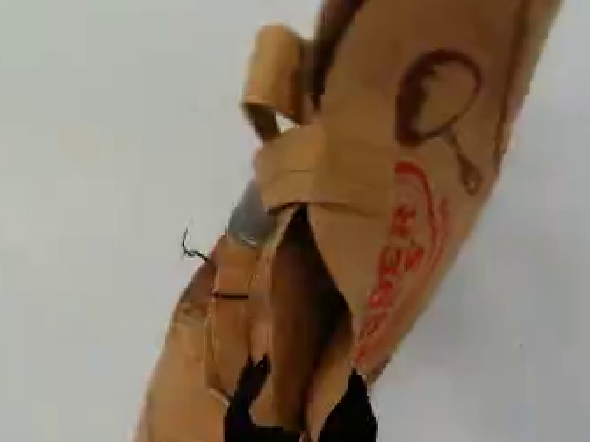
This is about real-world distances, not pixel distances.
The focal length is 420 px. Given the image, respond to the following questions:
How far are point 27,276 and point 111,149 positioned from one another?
0.612 ft

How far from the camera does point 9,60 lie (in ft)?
1.65

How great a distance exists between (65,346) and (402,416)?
39.5 centimetres

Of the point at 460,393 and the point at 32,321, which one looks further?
the point at 32,321

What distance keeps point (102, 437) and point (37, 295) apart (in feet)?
0.61

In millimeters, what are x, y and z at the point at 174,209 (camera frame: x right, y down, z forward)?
(-130, -11, 461)

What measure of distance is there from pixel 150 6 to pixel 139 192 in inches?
7.45

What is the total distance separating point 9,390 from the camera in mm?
505

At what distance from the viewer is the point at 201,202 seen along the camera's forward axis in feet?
1.49

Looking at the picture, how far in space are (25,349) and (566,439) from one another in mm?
606

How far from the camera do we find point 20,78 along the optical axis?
501 millimetres

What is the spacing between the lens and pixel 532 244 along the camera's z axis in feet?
1.27

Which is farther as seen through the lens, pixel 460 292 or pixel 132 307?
pixel 132 307

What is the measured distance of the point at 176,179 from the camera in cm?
46.1

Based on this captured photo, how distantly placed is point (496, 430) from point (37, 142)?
1.904 feet

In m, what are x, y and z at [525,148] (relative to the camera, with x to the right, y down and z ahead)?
(0.208, -0.065, 0.391)

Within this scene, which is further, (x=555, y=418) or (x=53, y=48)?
(x=53, y=48)

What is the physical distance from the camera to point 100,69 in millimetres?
480

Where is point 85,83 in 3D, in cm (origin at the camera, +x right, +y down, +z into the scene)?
(-22.8, -14.7, 48.4)

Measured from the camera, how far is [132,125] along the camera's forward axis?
0.47 metres

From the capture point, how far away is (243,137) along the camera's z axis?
44.7 cm
